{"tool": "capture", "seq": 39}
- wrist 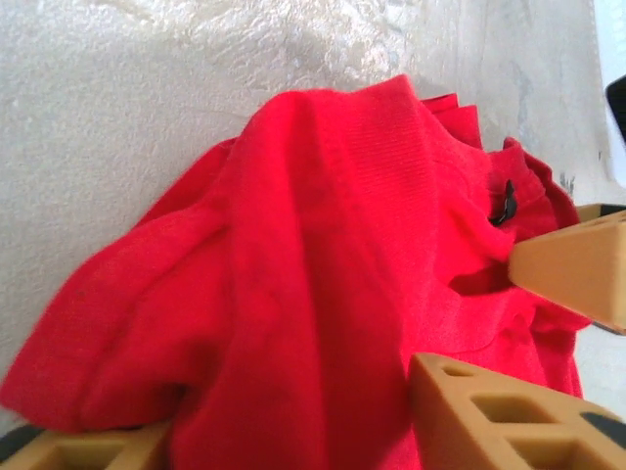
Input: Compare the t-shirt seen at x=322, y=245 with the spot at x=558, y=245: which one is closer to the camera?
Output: The t-shirt seen at x=322, y=245.
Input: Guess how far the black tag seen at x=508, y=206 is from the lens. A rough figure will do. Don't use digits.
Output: Seventeen centimetres.
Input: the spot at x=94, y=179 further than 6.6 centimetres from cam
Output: Yep.
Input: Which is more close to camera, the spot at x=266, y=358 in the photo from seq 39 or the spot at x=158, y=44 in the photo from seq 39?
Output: The spot at x=266, y=358 in the photo from seq 39.
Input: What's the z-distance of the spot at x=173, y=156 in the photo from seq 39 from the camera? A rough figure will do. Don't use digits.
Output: Ten centimetres.
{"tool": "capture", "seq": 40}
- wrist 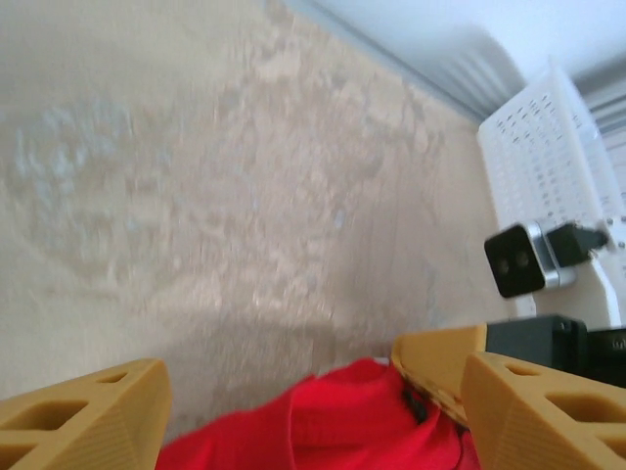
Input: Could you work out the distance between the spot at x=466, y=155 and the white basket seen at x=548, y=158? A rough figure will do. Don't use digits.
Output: Eight centimetres.
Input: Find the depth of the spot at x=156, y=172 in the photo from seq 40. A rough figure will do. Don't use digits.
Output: Seventeen centimetres.
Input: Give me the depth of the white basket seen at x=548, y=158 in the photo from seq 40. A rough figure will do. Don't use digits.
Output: Forty centimetres.
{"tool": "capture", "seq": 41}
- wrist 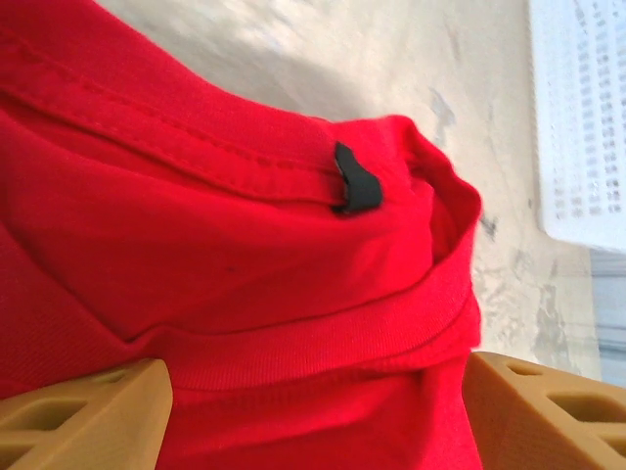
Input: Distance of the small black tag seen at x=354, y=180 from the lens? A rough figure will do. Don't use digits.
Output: Eleven centimetres.
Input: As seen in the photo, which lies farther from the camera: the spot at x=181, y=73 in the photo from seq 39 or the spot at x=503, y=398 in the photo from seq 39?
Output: The spot at x=181, y=73 in the photo from seq 39.
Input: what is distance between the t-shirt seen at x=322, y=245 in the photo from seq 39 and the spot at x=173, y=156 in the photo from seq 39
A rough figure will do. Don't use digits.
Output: Five centimetres.
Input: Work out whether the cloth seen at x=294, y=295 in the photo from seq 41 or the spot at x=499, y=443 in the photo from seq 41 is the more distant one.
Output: The cloth seen at x=294, y=295 in the photo from seq 41.
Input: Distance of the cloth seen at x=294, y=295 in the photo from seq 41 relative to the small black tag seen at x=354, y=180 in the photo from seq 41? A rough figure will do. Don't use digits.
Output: Four centimetres.
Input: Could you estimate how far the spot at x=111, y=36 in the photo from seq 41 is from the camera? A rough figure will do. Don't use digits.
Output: Nine centimetres.
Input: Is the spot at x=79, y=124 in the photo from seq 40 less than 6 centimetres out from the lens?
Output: Nope.
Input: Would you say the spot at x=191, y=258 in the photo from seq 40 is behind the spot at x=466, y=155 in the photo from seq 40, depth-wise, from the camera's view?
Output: Nope.
